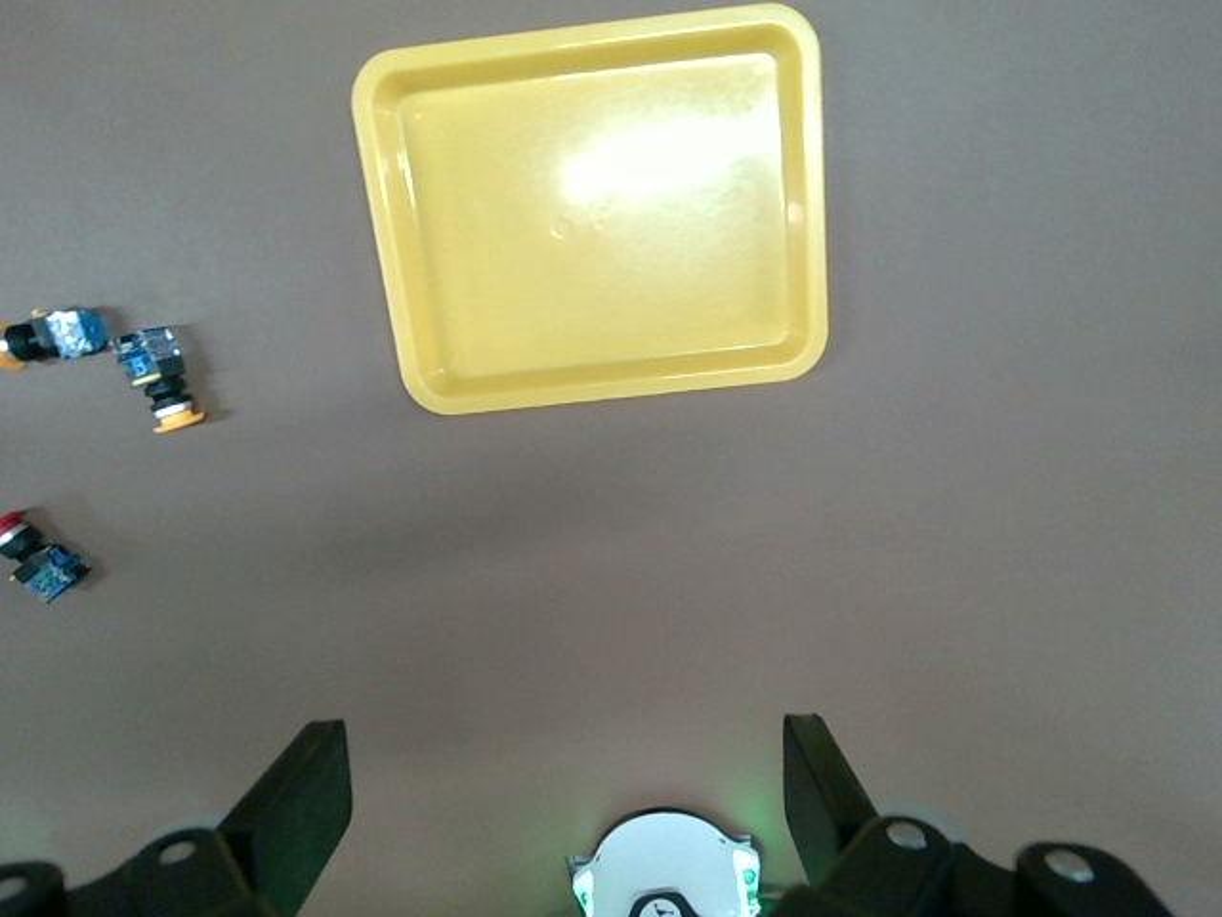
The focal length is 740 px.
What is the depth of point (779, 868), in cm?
74.2
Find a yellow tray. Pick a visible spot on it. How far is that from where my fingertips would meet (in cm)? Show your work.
Where the fingertips would meet: at (566, 730), depth ≈ 16.4 cm
Yellow tray: at (596, 195), depth ≈ 56.2 cm
Ahead = object depth - fingertip depth = 56.2 - 16.4 = 39.8 cm
Right of the fingertips ≈ -0.4 cm
Down from the fingertips ≈ -26.2 cm
Distance = √(ahead² + right² + down²) = √(39.8² + (-0.4)² + (-26.2)²) = 47.7 cm
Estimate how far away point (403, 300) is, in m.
0.563
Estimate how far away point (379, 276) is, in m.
0.583
